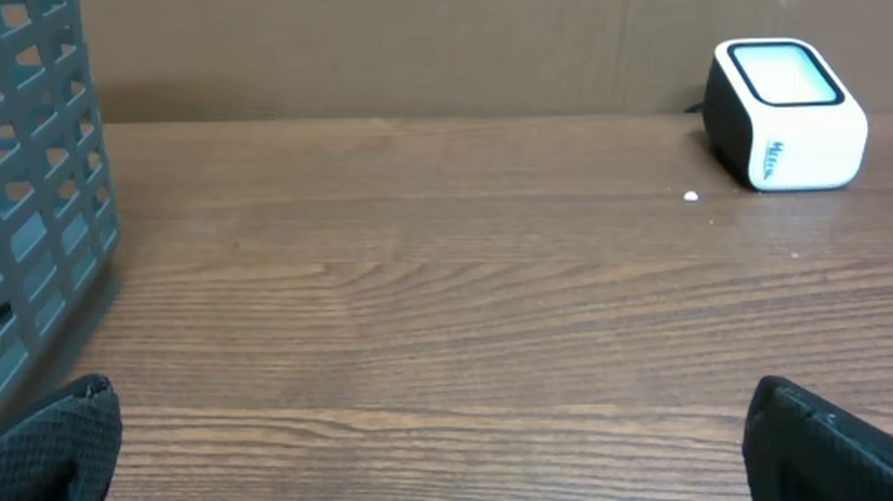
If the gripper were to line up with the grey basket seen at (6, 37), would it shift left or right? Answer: Left, that's it.
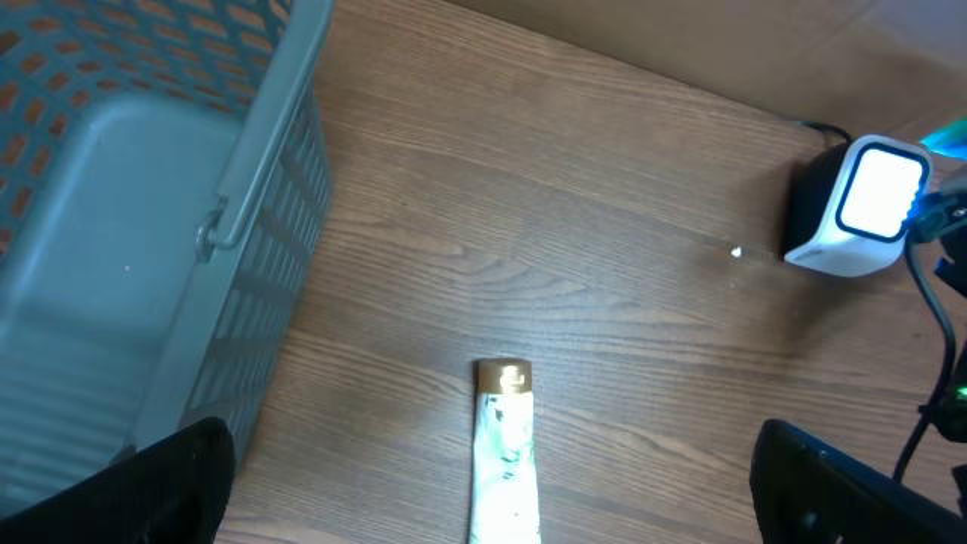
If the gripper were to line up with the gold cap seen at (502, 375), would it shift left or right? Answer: Right, that's it.
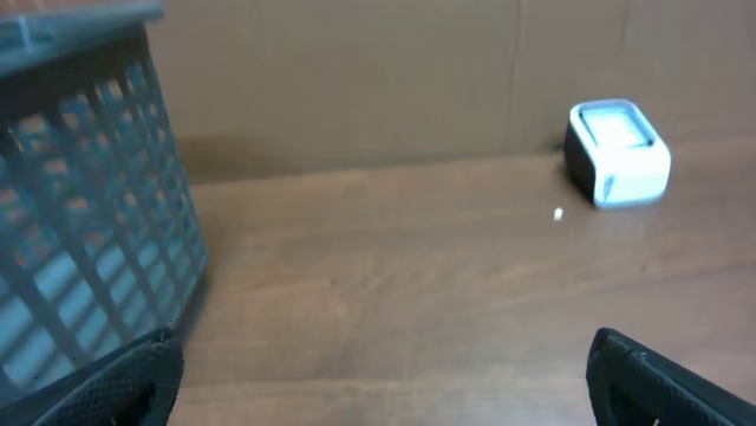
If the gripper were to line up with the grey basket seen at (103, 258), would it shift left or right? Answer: Left, that's it.
